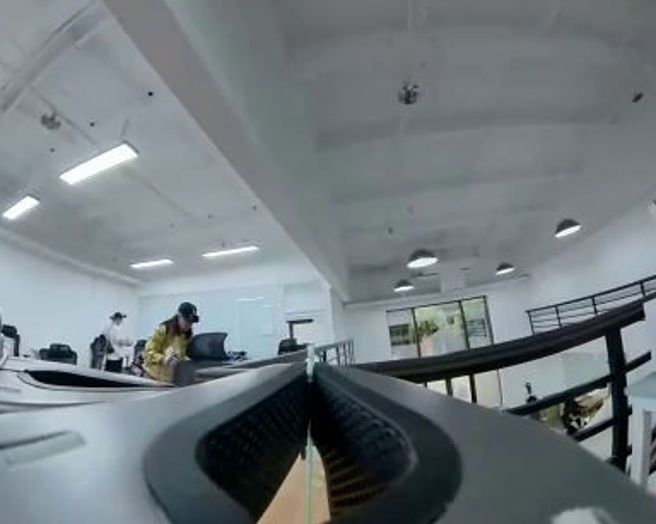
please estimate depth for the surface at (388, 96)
roughly 110.3 inches
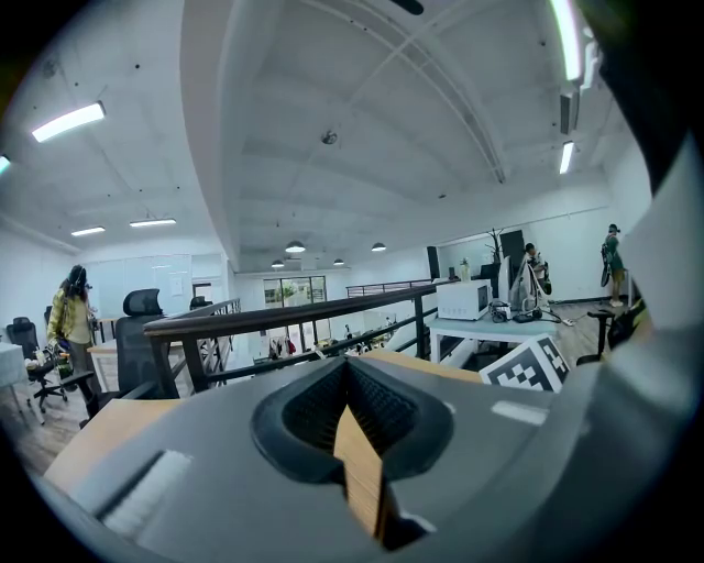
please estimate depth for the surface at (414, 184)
roughly 163.9 inches
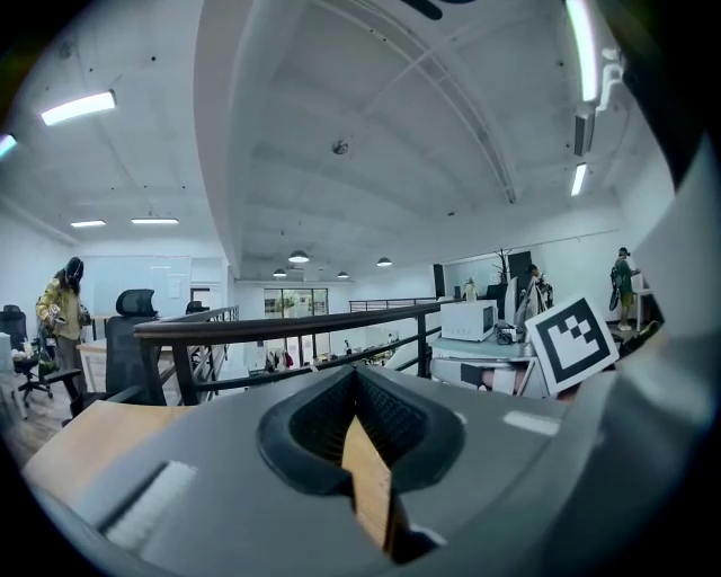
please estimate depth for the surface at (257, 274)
roughly 247.8 inches
